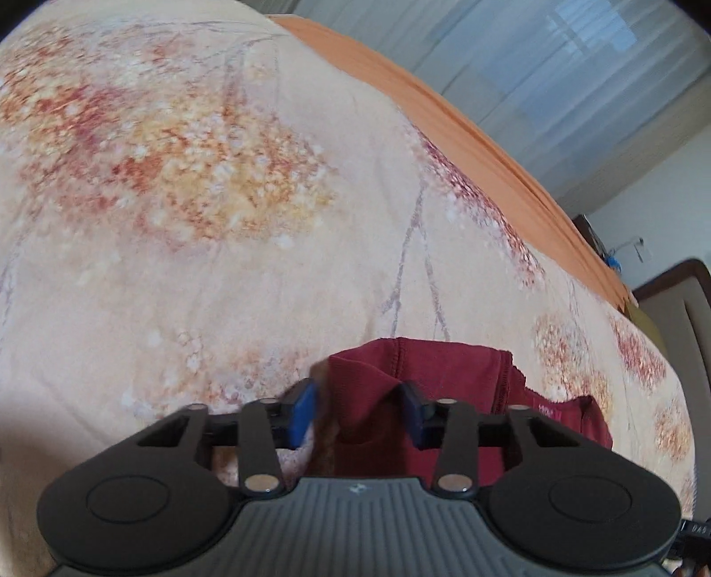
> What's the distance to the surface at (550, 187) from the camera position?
About 81.5 inches.
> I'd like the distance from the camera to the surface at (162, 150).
About 5.4 inches.
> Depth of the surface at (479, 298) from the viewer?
About 10.2 inches.
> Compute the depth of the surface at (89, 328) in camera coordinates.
About 3.9 inches.
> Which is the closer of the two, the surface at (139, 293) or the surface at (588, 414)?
The surface at (139, 293).
